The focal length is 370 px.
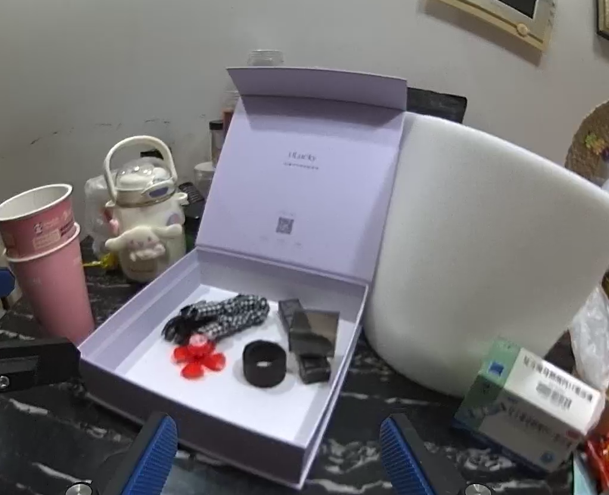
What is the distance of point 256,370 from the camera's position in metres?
0.316

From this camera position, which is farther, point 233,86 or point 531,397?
point 233,86

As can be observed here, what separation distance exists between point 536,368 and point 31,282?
1.516 feet

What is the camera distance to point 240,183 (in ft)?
1.493

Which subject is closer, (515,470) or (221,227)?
(515,470)

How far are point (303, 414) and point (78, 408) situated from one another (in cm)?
21.8

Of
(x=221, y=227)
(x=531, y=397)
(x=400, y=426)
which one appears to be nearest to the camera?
(x=400, y=426)

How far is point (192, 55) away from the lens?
58.0cm

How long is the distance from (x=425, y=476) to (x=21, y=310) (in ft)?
1.773

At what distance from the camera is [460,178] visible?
285 mm

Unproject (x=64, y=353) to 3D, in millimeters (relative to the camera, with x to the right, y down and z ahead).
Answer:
(-94, 38, 117)

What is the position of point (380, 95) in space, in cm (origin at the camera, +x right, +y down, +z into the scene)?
(9.3, -18.8, 41.7)

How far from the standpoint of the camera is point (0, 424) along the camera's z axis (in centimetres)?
23.6

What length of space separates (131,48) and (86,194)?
0.322 meters

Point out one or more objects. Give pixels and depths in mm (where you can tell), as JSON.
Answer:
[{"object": "medicine carton", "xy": [531, 408], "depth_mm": 239}, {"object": "open lilac box", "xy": [239, 443], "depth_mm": 235}, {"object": "black-and-white checkered hair clip", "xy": [226, 309], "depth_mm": 383}, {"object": "large white foam block", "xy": [482, 259], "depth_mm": 278}, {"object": "red flower-shaped clip", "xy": [200, 361], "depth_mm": 341}, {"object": "black ring", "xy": [261, 364]}]

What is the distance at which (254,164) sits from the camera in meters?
0.456

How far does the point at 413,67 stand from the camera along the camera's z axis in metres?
0.565

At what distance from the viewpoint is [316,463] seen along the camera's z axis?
0.259 m
